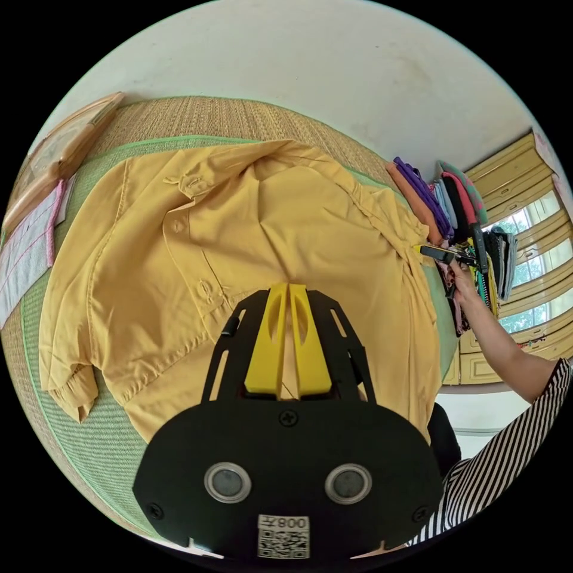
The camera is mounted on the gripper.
- the spot at pixel (155, 263) distance from lens (centimetres): 14.3
- range to the spot at pixel (248, 339) (centimetres): 8.0
- the spot at pixel (410, 242) z distance from camera (centimetres): 41.8
